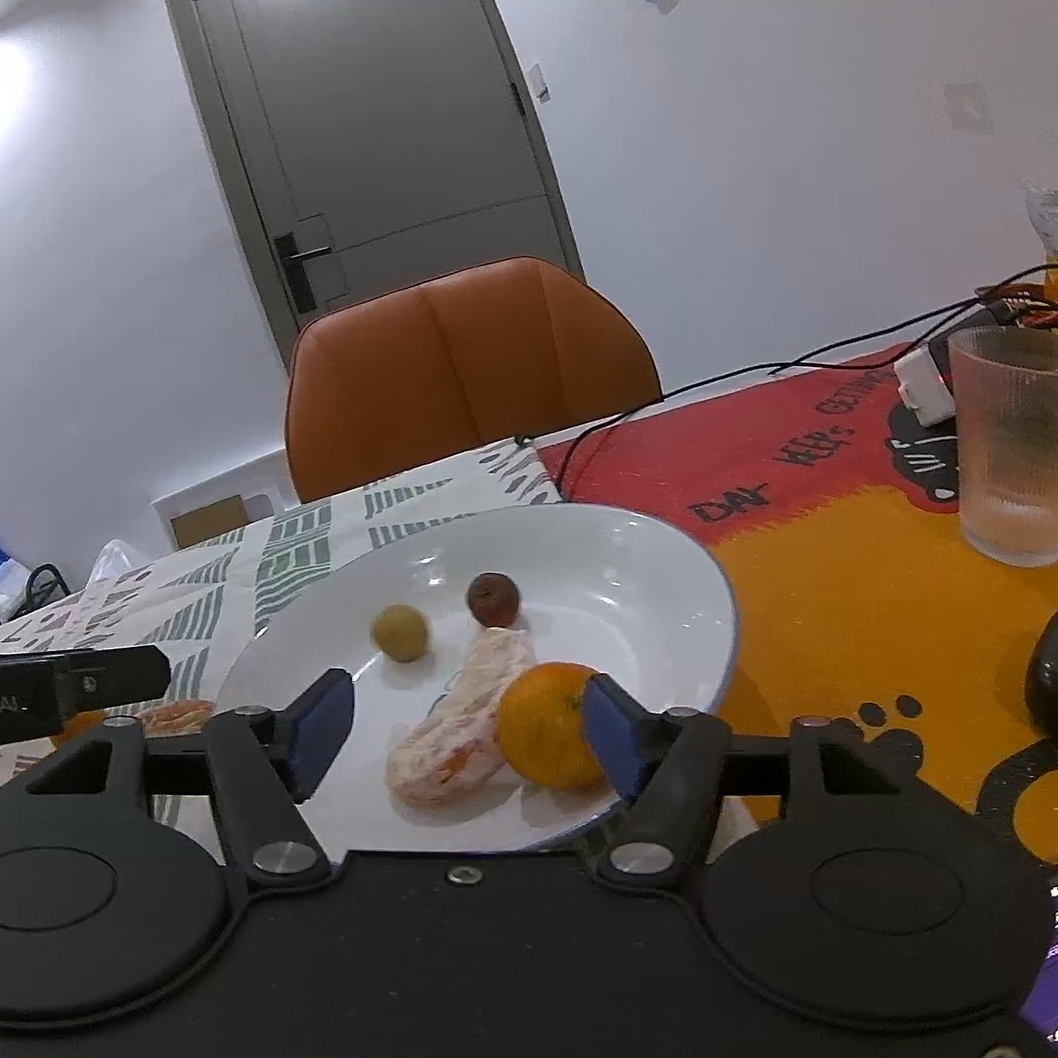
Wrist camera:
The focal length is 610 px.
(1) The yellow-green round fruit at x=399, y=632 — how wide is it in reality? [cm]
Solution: 2.5 centimeters
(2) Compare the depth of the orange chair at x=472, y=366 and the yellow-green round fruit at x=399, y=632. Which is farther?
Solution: The orange chair
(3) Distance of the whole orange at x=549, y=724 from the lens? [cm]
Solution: 17.3 centimeters
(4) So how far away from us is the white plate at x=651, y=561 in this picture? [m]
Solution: 0.243 meters
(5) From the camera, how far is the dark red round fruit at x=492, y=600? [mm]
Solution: 270 millimeters
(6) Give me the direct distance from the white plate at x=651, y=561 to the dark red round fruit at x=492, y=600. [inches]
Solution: 2.8 inches
